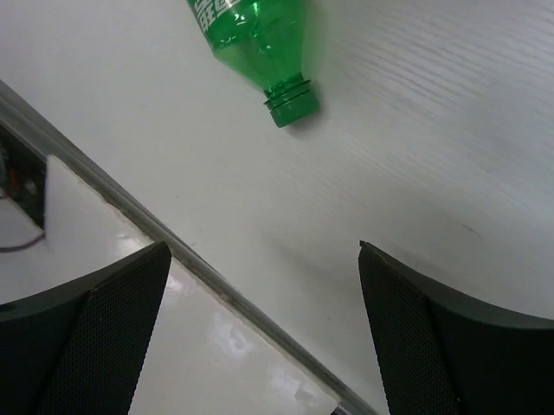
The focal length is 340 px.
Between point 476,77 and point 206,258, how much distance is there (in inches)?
9.52

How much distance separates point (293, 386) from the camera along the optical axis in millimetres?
289

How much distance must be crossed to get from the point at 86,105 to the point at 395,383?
36.9cm

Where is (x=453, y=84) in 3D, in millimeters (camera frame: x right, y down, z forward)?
(94, -68, 179)

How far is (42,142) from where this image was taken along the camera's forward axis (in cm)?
40.5

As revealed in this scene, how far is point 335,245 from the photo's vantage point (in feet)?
0.782

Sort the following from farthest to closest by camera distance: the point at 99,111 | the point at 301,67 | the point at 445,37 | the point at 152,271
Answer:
the point at 99,111 → the point at 301,67 → the point at 445,37 → the point at 152,271

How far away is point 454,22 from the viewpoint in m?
0.172

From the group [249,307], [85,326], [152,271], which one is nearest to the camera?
[85,326]

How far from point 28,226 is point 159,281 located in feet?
1.454

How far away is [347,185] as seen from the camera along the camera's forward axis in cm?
22.2

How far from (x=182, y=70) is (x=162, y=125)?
5.2cm

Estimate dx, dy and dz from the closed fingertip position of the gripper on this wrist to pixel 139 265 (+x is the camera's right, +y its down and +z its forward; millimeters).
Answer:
(-43, 3, -28)

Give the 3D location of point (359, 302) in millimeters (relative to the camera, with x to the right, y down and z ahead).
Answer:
(58, 63, 239)

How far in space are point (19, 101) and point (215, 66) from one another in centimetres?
31.1

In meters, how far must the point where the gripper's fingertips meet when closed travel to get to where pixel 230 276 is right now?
0.157

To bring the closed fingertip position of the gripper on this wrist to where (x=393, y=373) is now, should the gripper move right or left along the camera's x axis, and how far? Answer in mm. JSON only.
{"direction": "right", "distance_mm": 42}

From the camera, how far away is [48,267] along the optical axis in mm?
470

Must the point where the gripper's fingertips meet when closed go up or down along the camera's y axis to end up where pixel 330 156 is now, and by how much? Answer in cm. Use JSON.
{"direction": "up", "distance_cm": 5.3}

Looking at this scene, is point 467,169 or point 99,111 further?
point 99,111

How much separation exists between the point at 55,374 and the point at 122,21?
30.3 cm

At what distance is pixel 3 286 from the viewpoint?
1.895ft

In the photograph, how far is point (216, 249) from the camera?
0.298 metres

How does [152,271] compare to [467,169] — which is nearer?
[152,271]

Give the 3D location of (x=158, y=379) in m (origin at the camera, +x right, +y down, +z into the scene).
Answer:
(-0.140, 0.198, 0.397)

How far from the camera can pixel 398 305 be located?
0.328ft

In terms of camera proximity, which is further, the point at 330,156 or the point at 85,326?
the point at 330,156
